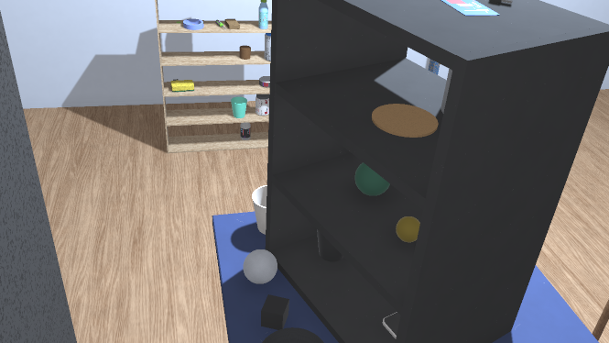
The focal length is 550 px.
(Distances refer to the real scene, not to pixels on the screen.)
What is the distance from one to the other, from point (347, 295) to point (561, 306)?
43.8cm

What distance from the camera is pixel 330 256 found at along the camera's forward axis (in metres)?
1.132

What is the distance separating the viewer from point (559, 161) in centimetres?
79.8

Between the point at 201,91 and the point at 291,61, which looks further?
the point at 201,91

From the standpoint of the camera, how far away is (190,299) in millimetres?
2159

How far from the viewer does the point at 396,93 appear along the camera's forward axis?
37.28 inches

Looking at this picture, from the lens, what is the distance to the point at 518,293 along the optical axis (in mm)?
961

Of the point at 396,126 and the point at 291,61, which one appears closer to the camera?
the point at 396,126

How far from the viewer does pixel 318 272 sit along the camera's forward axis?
1.113 metres

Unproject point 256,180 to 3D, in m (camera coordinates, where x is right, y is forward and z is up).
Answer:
(-0.243, 2.857, -0.044)

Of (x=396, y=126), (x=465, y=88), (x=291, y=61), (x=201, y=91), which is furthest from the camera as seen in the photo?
(x=201, y=91)

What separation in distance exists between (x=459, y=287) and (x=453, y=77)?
1.195 ft

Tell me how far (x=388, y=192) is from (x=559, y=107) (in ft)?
1.247

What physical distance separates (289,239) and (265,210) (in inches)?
3.19

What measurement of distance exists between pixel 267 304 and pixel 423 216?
41.8cm

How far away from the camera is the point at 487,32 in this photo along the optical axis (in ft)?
2.149

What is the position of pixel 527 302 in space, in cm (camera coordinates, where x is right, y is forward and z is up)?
(44.9, 109.6, -26.4)

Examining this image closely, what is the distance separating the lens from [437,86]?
0.982 meters

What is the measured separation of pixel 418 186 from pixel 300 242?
0.521 metres

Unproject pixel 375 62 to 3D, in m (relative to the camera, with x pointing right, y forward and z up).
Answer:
(0.138, 1.053, 0.209)

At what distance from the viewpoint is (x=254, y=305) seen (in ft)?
3.467

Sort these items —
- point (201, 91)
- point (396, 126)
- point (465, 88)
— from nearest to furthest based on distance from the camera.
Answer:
1. point (465, 88)
2. point (396, 126)
3. point (201, 91)
